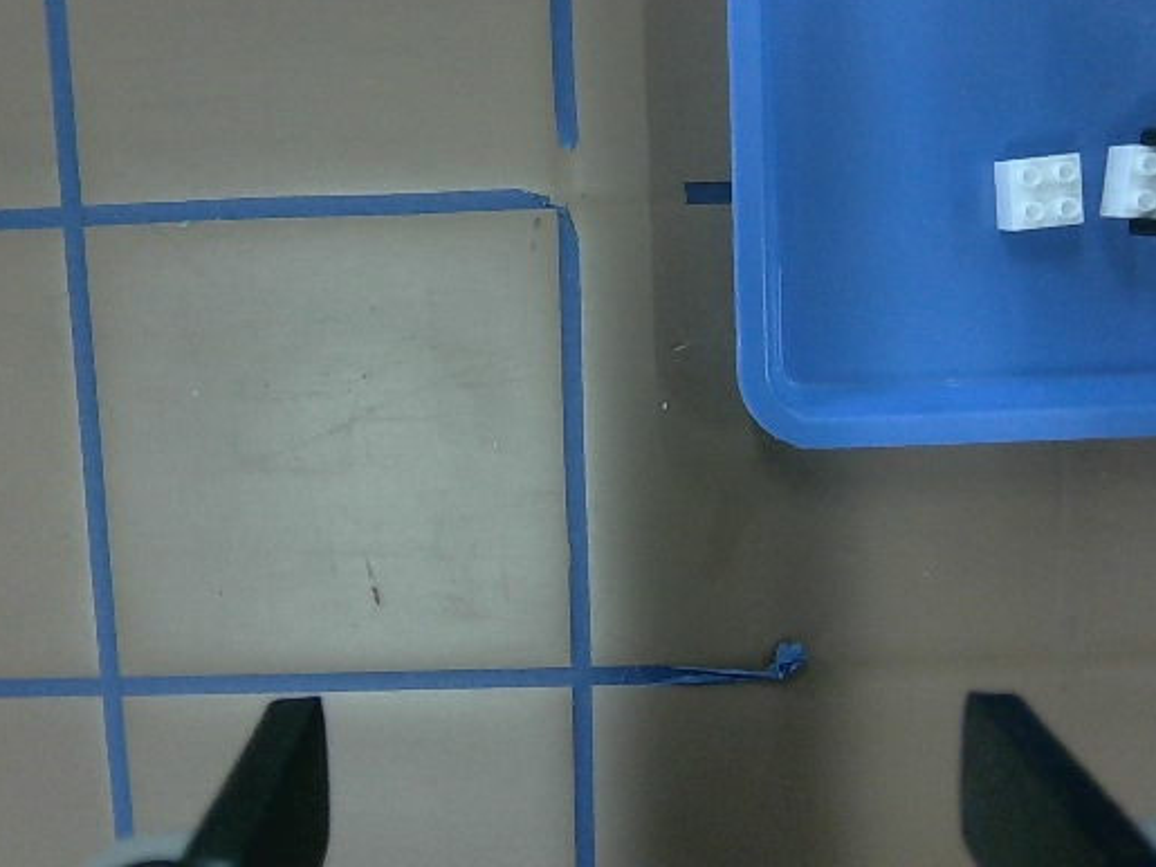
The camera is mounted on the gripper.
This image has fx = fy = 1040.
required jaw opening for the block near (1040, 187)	4 cm.
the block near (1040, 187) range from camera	47 cm.
